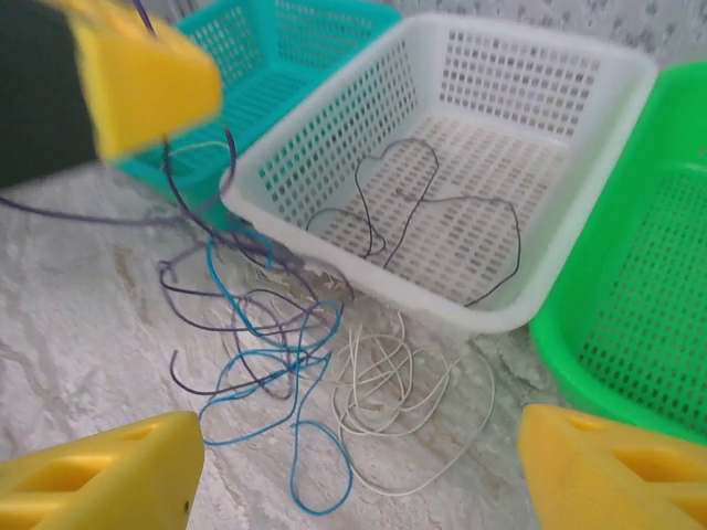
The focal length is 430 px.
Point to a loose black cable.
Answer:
(424,200)

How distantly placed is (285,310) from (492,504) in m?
0.224

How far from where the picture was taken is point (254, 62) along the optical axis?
2.078ft

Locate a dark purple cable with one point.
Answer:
(207, 294)

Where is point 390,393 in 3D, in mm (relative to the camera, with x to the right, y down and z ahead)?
(28, 101, 340)

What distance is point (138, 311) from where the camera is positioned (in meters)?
0.413

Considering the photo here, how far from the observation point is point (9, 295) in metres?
0.443

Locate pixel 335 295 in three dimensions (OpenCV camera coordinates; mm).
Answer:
(-18, 28, 400)

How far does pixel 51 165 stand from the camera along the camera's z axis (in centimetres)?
11.8

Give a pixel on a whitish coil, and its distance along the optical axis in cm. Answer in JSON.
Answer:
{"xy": [398, 387], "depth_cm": 34.2}

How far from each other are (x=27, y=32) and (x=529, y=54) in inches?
18.28

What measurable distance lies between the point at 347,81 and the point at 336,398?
0.994 ft

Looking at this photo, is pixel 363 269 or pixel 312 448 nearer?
pixel 363 269

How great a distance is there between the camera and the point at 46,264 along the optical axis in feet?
1.517

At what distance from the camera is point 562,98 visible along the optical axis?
45.1cm

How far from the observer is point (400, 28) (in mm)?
473

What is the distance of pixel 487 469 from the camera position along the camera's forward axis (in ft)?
0.985

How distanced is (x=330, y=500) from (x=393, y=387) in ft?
0.307

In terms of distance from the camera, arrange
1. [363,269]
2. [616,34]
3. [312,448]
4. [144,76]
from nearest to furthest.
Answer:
[144,76] < [363,269] < [312,448] < [616,34]

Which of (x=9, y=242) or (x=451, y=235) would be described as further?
(x=9, y=242)
